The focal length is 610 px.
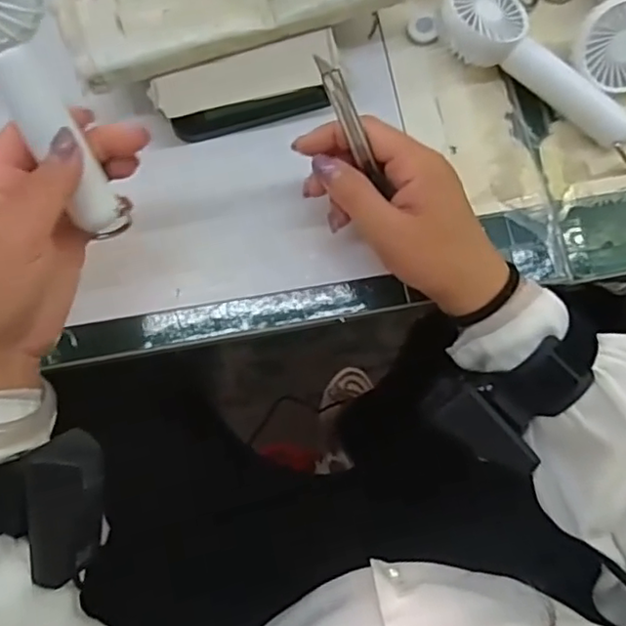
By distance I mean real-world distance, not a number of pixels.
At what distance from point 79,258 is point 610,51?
13.91 inches

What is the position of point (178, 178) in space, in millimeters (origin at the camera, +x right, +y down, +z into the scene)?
(-88, -89, 386)

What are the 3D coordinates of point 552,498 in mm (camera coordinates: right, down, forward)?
(137, 105, 370)

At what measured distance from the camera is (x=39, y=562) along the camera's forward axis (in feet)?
0.967

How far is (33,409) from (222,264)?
0.141 meters

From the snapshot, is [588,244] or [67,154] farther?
[588,244]

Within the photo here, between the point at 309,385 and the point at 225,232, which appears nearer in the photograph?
the point at 225,232

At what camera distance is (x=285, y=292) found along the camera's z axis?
0.384 metres

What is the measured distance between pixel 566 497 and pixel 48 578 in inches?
10.91

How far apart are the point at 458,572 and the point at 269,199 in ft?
0.806

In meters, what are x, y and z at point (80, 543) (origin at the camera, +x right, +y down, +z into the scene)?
(-0.114, 0.111, 0.301)

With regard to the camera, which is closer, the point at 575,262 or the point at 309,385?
the point at 575,262

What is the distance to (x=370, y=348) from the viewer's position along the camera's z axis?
43.59 inches

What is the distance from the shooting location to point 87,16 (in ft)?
1.148

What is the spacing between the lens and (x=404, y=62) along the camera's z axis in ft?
1.351

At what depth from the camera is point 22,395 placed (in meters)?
0.298

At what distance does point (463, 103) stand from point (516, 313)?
158mm

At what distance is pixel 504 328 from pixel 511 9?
0.716 ft

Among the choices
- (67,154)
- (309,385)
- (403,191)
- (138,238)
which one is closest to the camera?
(67,154)

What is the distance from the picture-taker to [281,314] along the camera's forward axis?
1.245 ft

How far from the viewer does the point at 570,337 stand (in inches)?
13.41

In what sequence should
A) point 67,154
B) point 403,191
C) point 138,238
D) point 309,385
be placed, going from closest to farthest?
1. point 67,154
2. point 403,191
3. point 138,238
4. point 309,385

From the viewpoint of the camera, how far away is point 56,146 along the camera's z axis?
269mm
